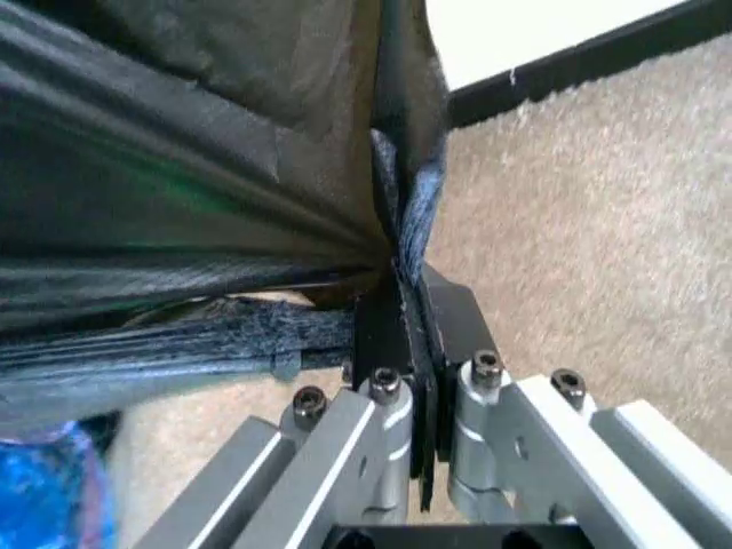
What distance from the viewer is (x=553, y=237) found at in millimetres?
450

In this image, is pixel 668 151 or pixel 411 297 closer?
pixel 411 297

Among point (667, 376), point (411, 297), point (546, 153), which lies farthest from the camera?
point (546, 153)

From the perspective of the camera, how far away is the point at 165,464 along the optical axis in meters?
0.568

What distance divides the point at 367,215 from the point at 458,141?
1.489 ft

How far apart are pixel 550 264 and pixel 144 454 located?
2.067 feet

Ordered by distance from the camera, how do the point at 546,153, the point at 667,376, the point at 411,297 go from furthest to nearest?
the point at 546,153 > the point at 667,376 > the point at 411,297

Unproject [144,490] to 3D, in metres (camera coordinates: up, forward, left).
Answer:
(-0.244, 0.568, 0.329)

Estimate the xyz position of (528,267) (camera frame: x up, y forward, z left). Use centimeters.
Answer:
(1.0, 44.9, -20.6)

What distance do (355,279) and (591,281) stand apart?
1.258ft

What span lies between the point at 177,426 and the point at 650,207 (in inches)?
26.81

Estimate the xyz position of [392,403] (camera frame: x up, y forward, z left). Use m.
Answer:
(-0.022, 0.085, -0.008)

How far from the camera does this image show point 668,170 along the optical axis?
1.393 feet

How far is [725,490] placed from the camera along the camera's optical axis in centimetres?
5.9

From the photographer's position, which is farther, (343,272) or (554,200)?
(554,200)

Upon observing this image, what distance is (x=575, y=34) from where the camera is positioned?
45.8cm

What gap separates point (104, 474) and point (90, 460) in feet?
0.086

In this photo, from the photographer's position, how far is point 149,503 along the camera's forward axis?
0.556 m

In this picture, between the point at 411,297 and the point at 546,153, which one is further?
the point at 546,153

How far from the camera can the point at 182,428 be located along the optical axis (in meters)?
0.577

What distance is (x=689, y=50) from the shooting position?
0.462 m

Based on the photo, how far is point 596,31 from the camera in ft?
1.489

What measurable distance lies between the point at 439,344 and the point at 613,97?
524mm
